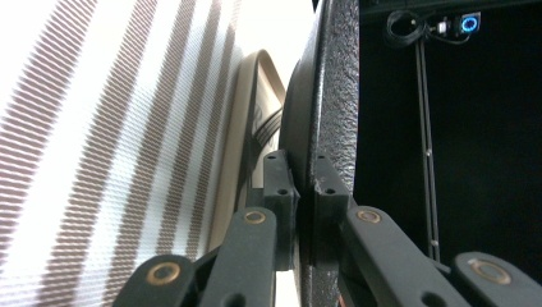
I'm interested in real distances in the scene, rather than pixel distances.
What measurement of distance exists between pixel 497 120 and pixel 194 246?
1399 mm

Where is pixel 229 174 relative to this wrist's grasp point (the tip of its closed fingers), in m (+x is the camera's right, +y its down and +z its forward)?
(-0.037, 0.006, 0.069)

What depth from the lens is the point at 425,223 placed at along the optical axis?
3.759 feet

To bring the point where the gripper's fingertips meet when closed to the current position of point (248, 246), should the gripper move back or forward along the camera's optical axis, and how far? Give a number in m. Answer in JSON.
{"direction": "back", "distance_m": 0.052}

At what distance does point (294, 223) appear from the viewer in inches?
3.29

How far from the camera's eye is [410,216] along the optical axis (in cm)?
116.6

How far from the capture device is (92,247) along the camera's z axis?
93 millimetres

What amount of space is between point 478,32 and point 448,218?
83.1 cm

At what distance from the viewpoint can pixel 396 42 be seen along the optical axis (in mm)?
1329

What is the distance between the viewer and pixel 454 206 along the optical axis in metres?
1.112

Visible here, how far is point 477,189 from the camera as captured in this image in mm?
1096

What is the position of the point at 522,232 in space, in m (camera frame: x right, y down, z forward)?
(0.924, 0.288, 1.014)

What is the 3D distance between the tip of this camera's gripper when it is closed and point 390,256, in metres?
0.060

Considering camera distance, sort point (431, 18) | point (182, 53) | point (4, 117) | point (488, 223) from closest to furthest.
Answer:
point (4, 117) < point (182, 53) < point (488, 223) < point (431, 18)

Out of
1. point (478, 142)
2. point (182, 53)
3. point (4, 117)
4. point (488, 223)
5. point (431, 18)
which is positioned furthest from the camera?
point (431, 18)

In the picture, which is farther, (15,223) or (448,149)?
(448,149)

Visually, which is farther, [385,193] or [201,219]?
[385,193]

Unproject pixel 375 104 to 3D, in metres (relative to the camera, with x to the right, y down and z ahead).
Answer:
(0.506, -0.241, 1.346)

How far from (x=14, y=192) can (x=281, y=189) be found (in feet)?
0.235

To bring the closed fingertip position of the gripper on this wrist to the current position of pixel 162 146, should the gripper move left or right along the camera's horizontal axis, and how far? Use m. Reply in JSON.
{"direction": "left", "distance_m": 0.059}

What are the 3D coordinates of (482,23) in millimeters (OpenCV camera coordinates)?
(936, -576, 1218)

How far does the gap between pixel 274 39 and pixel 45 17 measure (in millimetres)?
238

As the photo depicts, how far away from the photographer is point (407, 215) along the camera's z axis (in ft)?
3.844

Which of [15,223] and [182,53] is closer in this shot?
[15,223]

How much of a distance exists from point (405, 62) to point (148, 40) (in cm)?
145.8

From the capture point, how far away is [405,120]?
128.5cm

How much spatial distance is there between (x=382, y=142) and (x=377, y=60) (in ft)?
1.385
